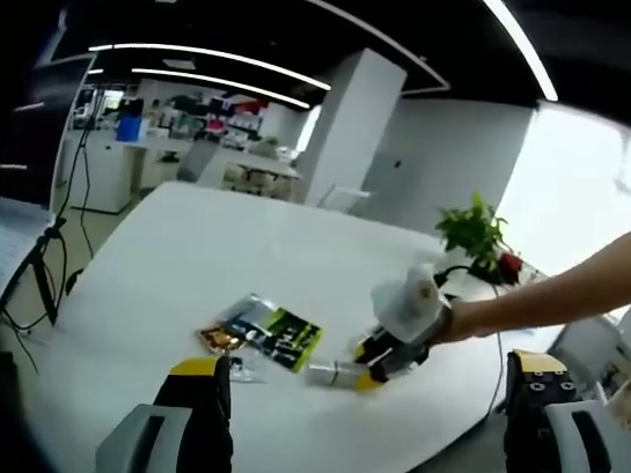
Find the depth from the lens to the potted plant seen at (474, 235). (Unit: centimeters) Roughly 93.4 cm.
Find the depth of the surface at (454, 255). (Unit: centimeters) Roughly 99.1 cm.
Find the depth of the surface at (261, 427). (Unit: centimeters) Roughly 21.6 cm.
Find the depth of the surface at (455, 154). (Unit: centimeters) Roughly 252.0 cm.
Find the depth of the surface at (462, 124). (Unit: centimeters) Roughly 244.8 cm.
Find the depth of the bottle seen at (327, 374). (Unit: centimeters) Roughly 30.7 cm.
